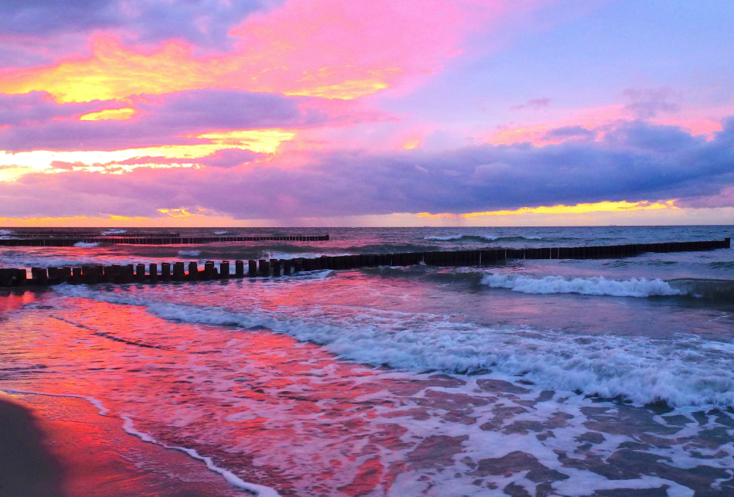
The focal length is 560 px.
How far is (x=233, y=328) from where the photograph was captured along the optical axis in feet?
33.2

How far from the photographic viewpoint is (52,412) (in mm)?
5233

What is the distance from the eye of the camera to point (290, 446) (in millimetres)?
4406

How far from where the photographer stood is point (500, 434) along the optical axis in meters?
4.68

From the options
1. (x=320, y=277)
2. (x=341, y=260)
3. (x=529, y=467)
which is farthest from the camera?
(x=341, y=260)

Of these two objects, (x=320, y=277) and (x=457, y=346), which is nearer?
(x=457, y=346)

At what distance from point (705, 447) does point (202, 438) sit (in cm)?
398

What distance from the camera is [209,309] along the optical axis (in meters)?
11.8

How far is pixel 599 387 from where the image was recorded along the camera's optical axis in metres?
5.93

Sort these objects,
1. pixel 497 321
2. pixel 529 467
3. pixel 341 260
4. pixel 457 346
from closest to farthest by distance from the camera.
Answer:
pixel 529 467
pixel 457 346
pixel 497 321
pixel 341 260

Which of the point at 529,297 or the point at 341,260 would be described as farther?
the point at 341,260

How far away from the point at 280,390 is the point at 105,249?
4501 centimetres

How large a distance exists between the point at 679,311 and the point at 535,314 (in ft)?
10.3

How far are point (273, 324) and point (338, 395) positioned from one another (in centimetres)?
454

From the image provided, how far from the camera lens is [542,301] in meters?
13.3

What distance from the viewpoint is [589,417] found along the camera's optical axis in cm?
513

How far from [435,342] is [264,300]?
6.86 metres

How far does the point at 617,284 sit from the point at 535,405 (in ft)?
35.2

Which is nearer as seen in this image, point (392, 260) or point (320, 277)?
point (320, 277)

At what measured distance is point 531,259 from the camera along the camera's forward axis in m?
32.0

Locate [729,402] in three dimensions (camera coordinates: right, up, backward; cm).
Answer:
(357, -151, -540)

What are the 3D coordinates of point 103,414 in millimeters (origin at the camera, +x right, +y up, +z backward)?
(-2356, -1494, -5189)

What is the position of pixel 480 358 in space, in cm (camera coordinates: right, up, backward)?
(145, -139, -709)
